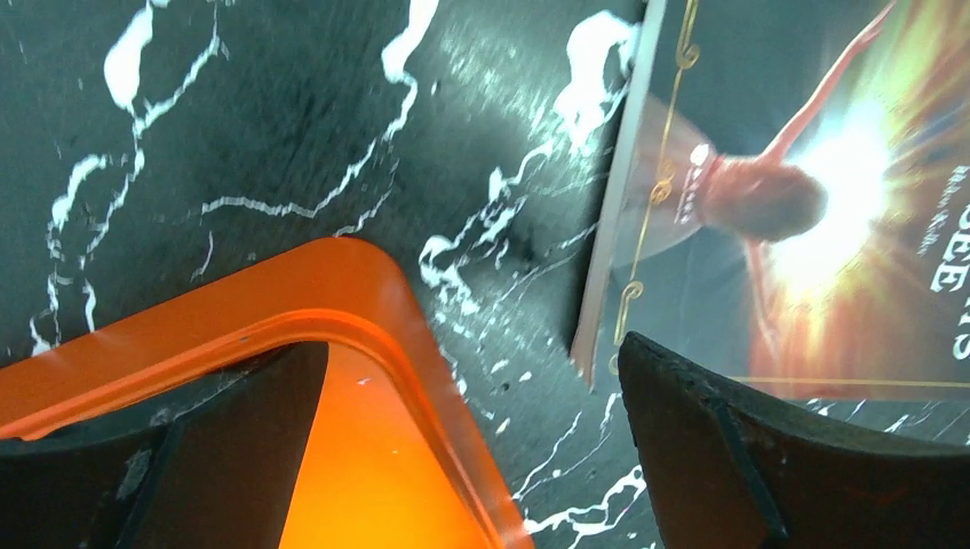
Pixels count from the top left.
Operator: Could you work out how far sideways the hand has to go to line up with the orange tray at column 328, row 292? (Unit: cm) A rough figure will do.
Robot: left 4
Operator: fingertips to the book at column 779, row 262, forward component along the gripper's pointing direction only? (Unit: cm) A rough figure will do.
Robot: 3
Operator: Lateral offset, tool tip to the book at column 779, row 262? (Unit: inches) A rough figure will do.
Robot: right 4
